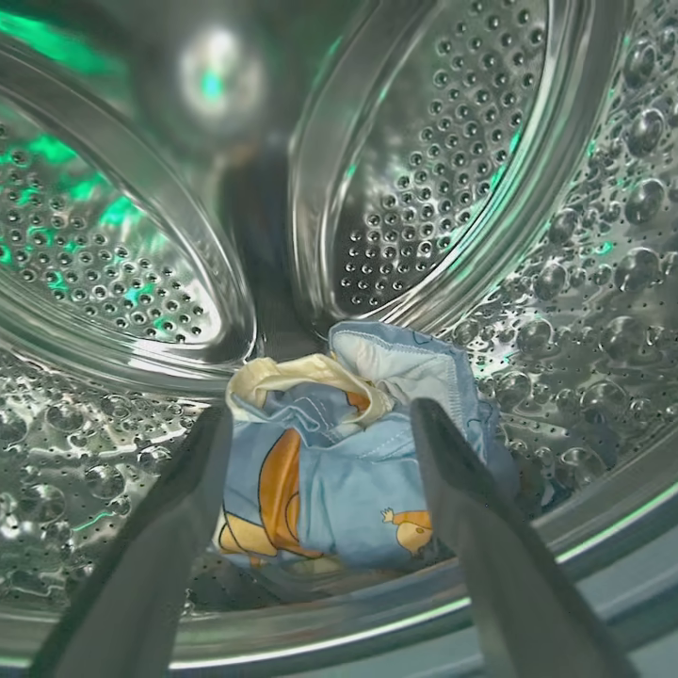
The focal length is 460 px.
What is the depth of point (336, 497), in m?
0.22
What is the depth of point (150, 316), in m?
0.41
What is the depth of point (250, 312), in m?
0.40
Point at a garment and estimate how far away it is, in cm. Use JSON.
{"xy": [330, 489], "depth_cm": 21.8}
